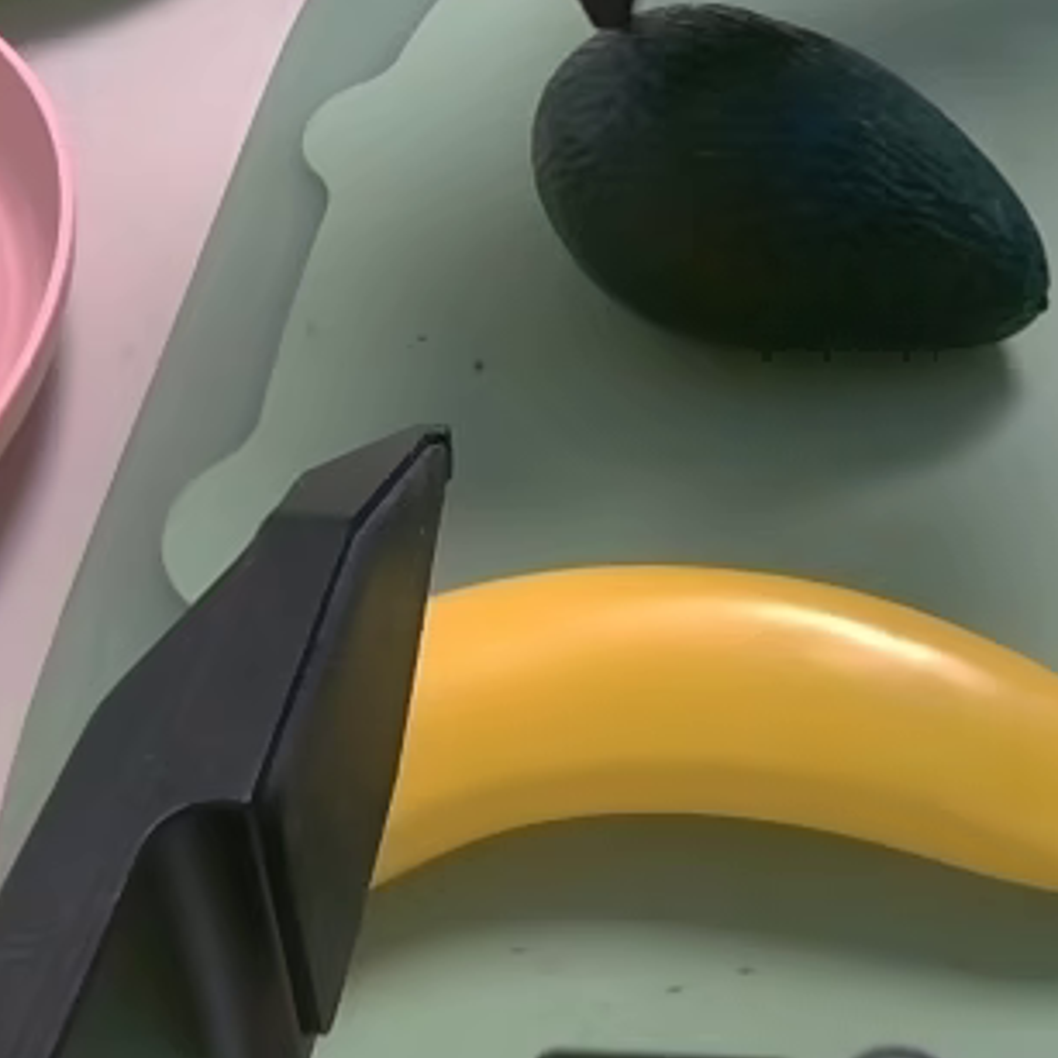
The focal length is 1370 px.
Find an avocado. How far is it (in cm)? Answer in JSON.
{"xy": [746, 180], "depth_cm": 22.0}
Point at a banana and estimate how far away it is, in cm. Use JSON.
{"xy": [587, 690], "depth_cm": 17.3}
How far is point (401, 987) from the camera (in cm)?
18.0
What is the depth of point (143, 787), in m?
0.080
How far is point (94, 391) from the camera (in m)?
0.246
